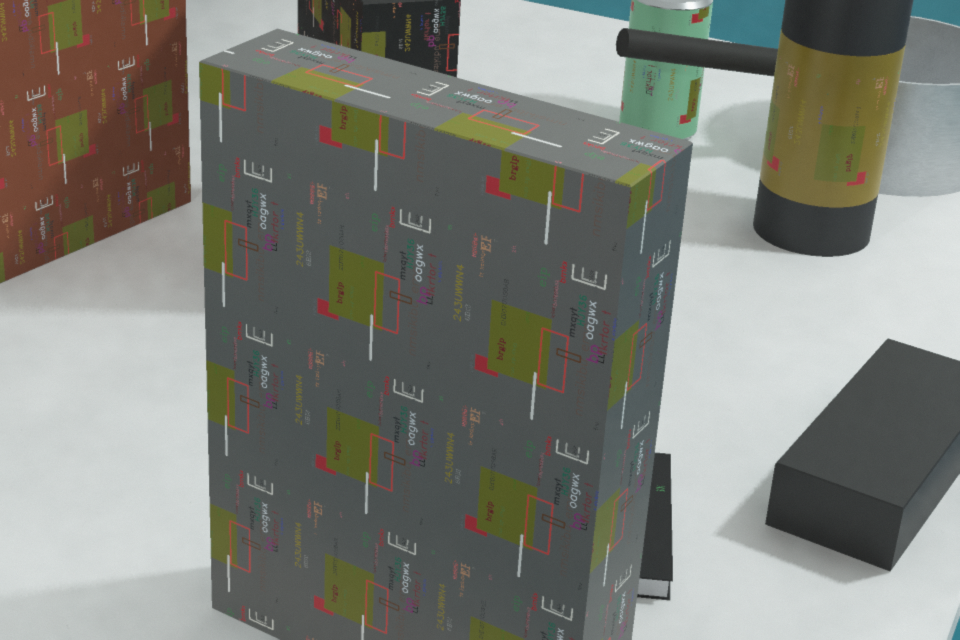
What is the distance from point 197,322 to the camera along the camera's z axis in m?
1.131

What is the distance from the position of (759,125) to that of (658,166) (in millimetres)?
853

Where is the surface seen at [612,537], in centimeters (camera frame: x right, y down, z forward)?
(5.7, 9.3, 74.0)

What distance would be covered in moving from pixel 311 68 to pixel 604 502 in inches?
8.67

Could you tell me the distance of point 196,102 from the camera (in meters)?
1.465

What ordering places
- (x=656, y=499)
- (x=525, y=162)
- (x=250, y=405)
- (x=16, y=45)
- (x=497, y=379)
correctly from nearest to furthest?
(x=525, y=162) < (x=497, y=379) < (x=250, y=405) < (x=656, y=499) < (x=16, y=45)

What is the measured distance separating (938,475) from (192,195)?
60.7cm

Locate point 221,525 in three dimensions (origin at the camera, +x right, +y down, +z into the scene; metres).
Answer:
(-0.126, 0.100, 0.844)

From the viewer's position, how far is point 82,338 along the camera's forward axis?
110.5 cm

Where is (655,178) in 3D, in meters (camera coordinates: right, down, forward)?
(0.067, -0.054, 0.662)

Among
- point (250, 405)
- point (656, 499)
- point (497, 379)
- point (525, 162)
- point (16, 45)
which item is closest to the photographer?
point (525, 162)

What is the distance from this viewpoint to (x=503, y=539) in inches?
29.43

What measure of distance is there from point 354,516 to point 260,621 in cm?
10.2

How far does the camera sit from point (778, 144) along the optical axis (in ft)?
4.107

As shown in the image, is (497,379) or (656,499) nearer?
(497,379)

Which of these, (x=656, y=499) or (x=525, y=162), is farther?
(x=656, y=499)

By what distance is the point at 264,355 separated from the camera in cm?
78.1

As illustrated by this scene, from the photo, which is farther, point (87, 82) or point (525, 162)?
point (87, 82)

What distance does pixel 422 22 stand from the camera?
1064 millimetres

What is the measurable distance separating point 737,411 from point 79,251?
0.473 metres

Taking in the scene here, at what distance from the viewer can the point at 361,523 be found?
2.594 ft

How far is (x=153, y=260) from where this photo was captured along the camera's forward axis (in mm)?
1205

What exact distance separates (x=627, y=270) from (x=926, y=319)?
58.4 cm
